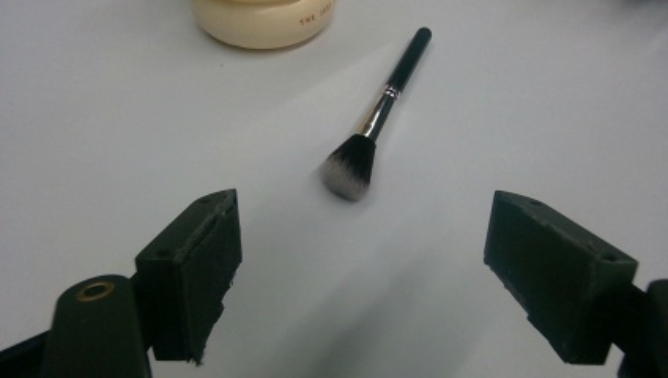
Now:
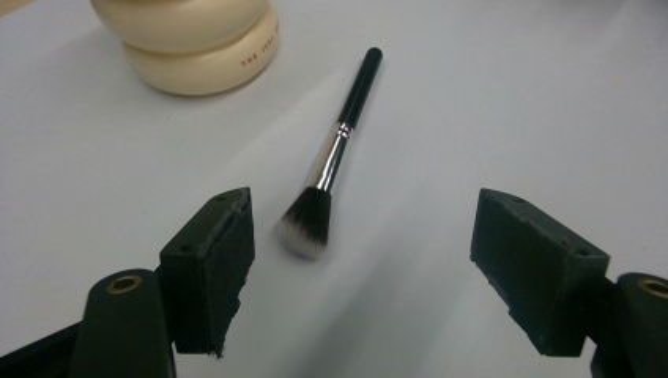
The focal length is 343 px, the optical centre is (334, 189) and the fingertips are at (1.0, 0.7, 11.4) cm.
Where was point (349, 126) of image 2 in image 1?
[397, 89]
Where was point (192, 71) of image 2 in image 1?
[253, 22]
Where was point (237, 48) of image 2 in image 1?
[297, 6]
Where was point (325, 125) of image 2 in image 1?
[371, 89]
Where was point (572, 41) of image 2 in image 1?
[618, 46]
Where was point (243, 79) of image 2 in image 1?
[298, 39]
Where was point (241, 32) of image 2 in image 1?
out of view
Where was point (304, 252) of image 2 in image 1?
[347, 190]
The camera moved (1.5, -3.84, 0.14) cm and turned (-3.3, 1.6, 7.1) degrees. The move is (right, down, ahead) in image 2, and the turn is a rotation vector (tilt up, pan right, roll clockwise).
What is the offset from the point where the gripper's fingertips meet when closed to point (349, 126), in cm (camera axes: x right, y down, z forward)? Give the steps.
In image 1: (397, 89)
Lens distortion: small
With the camera's turn undone = (397, 89) rotated by (3.3, -1.6, -7.1) degrees = (374, 61)
Disparity in y = 61 - 126 = -65 px
Pixels from centre = 61 - 189 = -128 px
Depth = (focal length * move down - pixels from centre * move ahead) / disparity = (343 * (-3.84) - (-128) * 0.14) / (-65) = (-1317.12 - (-17.92)) / (-65) = -1299.2 / (-65) = 20.0 cm
Right of the camera = (x - centre x) * depth / focal length = (349 - 334) * 20.0 / 343 = 0.9 cm
Down from the camera = (y - centre y) * depth / focal length = (126 - 189) * 20.0 / 343 = -3.7 cm
Offset = (right, down, depth) - fingertips = (0.9, -3.7, 20.0) - (1.0, 0.7, 11.4) = (-0.1, -4.4, 8.6) cm
Between the fingers? no
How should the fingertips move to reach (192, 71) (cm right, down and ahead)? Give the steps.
In image 1: (253, 22)
Lens distortion: small
With the camera's turn undone = (253, 22) rotated by (3.3, -1.6, -7.1) degrees = (218, 8)
Disparity in y = 8 - 71 = -63 px
Pixels from centre = 8 - 189 = -181 px
Depth = (focal length * move down - pixels from centre * move ahead) / disparity = (343 * (-3.84) - (-181) * 0.14) / (-63) = (-1317.12 - (-25.34)) / (-63) = -1291.78 / (-63) = 20.5 cm
Right of the camera = (x - centre x) * depth / focal length = (192 - 334) * 20.5 / 343 = -8.5 cm
Down from the camera = (y - centre y) * depth / focal length = (71 - 189) * 20.5 / 343 = -7.1 cm
Offset = (right, down, depth) - fingertips = (-8.5, -7.1, 20.5) - (1.0, 0.7, 11.4) = (-9.5, -7.8, 9.1) cm
Between the fingers? no
